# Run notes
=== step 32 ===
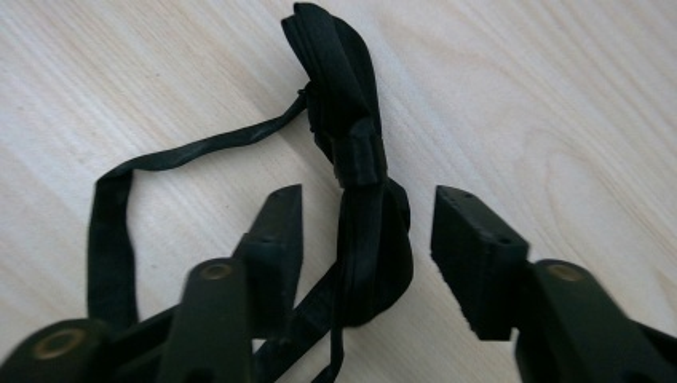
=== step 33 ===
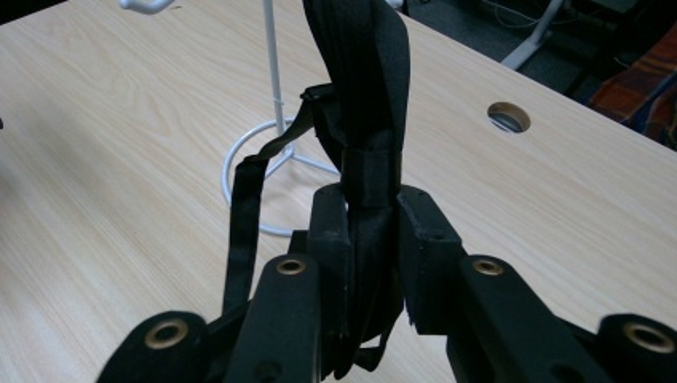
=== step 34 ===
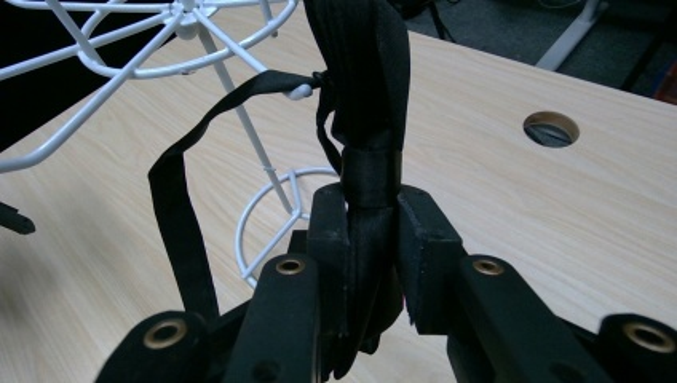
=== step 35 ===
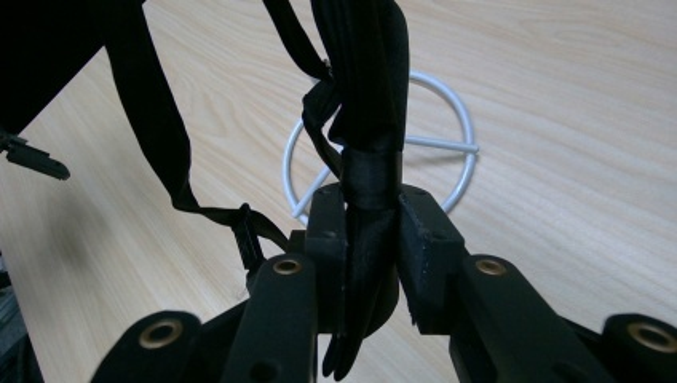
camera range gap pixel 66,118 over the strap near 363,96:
33.6cm
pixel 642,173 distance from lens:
18.2cm
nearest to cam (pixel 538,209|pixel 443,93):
pixel 538,209
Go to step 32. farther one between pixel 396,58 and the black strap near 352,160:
pixel 396,58
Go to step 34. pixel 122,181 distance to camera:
39.3cm
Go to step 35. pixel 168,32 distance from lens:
41.1cm
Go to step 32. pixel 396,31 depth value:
13.8cm
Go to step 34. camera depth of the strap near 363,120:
8.6cm
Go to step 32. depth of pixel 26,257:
12.2cm
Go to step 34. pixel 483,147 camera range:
33.6cm
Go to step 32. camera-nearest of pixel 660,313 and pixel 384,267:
pixel 384,267
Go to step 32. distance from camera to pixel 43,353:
5.2cm
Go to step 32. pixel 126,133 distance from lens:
12.7cm
